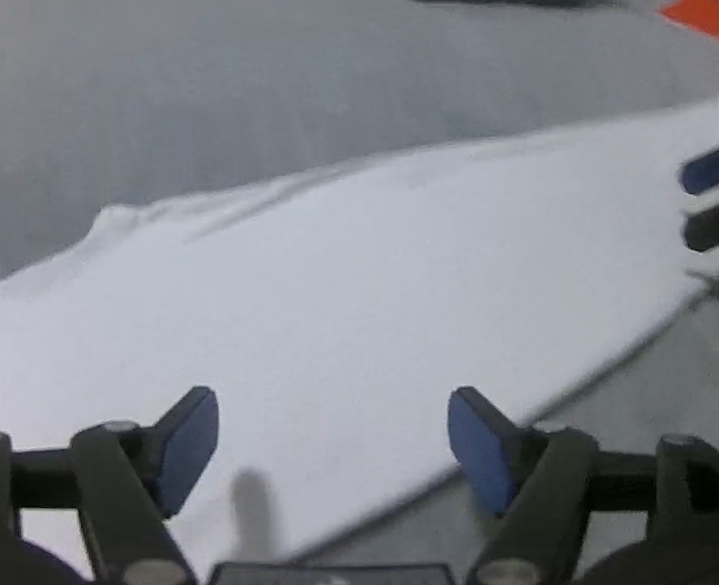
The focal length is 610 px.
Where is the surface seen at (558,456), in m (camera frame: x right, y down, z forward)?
(0.032, 0.027, 0.092)

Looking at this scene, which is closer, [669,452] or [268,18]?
[669,452]

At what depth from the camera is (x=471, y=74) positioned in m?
0.416

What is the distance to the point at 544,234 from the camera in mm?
272

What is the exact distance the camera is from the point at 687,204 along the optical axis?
0.294 meters

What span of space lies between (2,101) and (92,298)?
11.06 inches

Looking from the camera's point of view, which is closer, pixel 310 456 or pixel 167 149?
pixel 310 456

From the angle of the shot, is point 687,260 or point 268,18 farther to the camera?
point 268,18

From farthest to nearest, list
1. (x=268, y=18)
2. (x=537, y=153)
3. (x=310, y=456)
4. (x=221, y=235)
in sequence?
(x=268, y=18) > (x=537, y=153) > (x=221, y=235) > (x=310, y=456)

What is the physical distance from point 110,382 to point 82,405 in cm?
1.4

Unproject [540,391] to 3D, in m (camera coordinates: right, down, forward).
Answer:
(0.063, 0.035, 0.204)

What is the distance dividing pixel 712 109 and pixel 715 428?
30.6 cm

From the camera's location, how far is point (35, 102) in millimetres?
391

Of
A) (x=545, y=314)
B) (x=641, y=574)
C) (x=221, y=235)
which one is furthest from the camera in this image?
(x=221, y=235)

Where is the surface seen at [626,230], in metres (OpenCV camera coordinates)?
(0.130, -0.028, 0.274)

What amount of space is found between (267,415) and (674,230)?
21.7cm

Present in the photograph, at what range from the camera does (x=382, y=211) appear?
28.1 cm

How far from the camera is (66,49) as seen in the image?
479mm

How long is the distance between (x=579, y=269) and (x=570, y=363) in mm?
56

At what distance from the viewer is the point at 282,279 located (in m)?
0.246

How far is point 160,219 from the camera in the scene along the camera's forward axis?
0.893 feet

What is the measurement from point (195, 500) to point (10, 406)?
0.259 ft

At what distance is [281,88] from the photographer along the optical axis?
393mm
